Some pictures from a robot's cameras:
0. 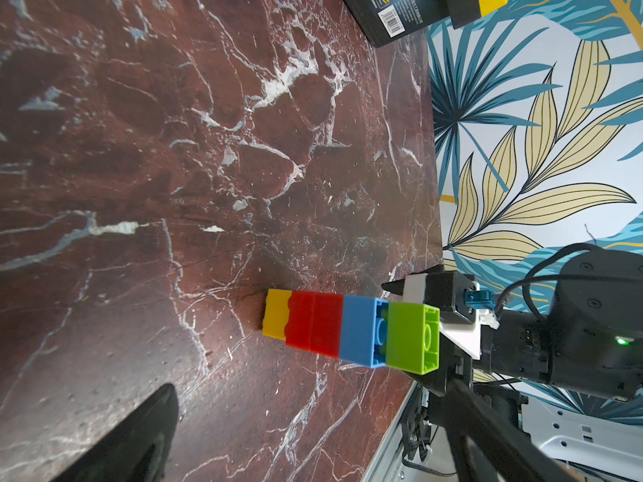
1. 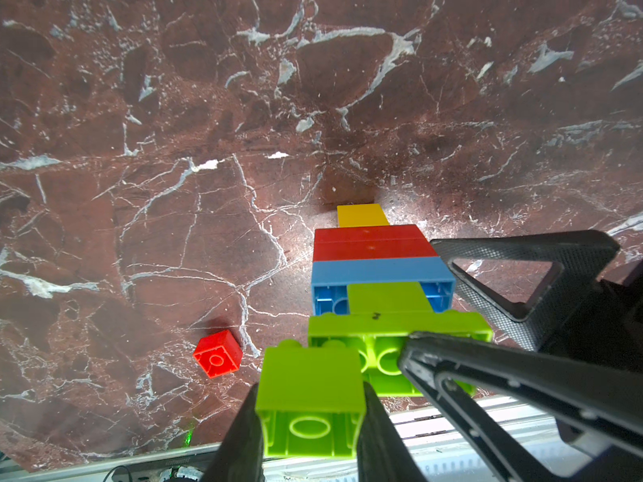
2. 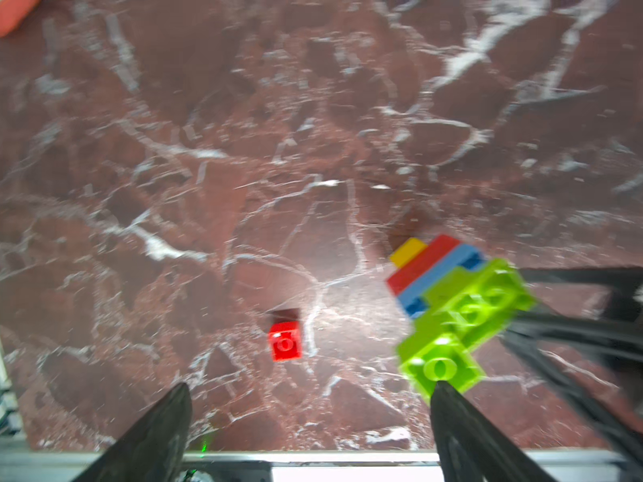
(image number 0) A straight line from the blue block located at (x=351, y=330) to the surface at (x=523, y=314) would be 213 mm long.
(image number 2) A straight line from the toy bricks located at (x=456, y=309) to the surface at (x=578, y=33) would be 273 mm long.
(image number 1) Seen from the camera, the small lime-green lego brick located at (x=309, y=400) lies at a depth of 78 mm.
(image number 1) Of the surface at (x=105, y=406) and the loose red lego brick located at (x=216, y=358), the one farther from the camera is the surface at (x=105, y=406).
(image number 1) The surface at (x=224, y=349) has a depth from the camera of 243 mm.
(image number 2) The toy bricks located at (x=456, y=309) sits 167 mm from the camera.
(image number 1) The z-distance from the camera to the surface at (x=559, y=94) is 184 mm.
